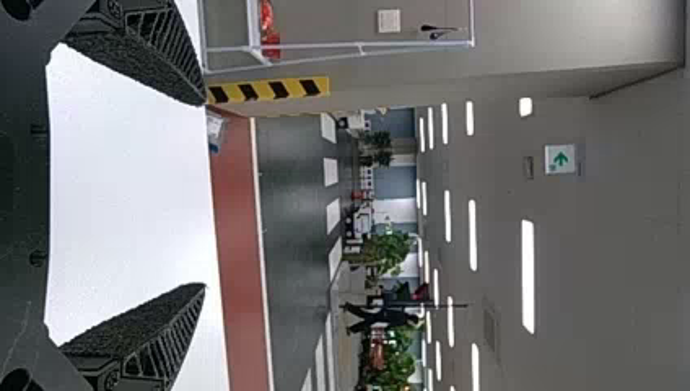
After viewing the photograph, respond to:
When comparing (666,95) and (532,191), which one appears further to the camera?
(532,191)

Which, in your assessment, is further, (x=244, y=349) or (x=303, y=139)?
(x=303, y=139)

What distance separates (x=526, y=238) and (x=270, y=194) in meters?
2.852

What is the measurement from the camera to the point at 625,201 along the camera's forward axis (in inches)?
92.19

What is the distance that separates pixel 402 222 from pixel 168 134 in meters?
9.773

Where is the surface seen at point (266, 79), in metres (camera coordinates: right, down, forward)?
(-0.466, -0.679, 2.077)

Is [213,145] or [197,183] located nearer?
[197,183]

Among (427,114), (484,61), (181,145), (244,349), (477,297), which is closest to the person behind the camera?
(181,145)

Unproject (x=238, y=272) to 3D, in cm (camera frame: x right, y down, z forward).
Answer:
(-80.2, 59.3, 264.8)

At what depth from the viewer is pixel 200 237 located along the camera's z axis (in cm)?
54.4

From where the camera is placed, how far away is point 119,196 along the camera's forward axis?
378mm

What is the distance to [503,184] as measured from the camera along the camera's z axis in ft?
15.413

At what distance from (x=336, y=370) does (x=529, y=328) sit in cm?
404.8

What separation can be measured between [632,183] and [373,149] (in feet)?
25.604

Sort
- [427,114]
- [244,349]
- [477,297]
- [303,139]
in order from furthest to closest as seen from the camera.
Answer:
1. [427,114]
2. [477,297]
3. [303,139]
4. [244,349]

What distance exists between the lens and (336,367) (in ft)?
22.101

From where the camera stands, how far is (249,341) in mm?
2806

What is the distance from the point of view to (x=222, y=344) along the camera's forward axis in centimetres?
59.4

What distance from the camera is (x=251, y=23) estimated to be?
1746 mm

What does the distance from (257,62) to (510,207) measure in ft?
12.210

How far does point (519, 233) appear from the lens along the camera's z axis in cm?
421.5

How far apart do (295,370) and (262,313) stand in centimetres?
137.7

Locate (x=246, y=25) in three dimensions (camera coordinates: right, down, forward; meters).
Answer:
(-0.584, -0.999, 2.076)
